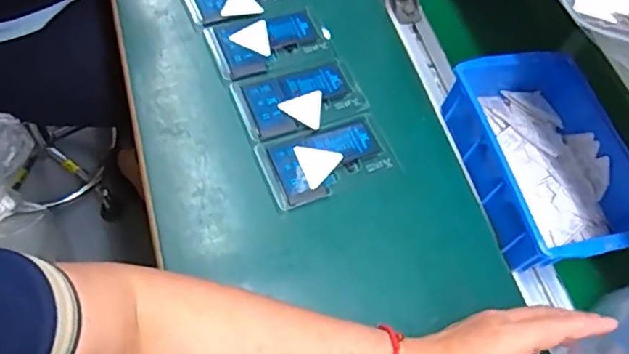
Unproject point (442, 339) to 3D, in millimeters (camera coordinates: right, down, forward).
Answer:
(93, 118, 429)

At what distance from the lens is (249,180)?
524mm

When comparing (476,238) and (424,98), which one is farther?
(424,98)

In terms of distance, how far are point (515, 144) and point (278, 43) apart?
258 millimetres

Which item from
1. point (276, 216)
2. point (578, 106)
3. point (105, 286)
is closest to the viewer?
point (105, 286)

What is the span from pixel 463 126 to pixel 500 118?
43mm

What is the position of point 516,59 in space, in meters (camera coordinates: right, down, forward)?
(0.197, -0.115, 0.560)

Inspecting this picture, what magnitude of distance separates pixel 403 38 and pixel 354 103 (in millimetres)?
124

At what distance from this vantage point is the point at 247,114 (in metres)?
0.552

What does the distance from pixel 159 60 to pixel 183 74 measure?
0.102ft

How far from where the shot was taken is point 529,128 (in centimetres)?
56.7

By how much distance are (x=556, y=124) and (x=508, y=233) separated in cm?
15.0

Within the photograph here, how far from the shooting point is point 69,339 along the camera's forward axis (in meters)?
0.335

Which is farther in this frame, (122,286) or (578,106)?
(578,106)

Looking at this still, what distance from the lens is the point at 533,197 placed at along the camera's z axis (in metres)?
0.532

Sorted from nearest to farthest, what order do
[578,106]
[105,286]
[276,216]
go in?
1. [105,286]
2. [276,216]
3. [578,106]

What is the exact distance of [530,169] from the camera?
546 millimetres

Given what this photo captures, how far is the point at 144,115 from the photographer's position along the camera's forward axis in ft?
1.791

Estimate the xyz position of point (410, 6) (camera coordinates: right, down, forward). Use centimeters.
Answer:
(10.9, -19.4, 64.4)

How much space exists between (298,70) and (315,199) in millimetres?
147

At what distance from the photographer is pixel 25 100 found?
77.7cm

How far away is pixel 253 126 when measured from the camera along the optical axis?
0.545 meters
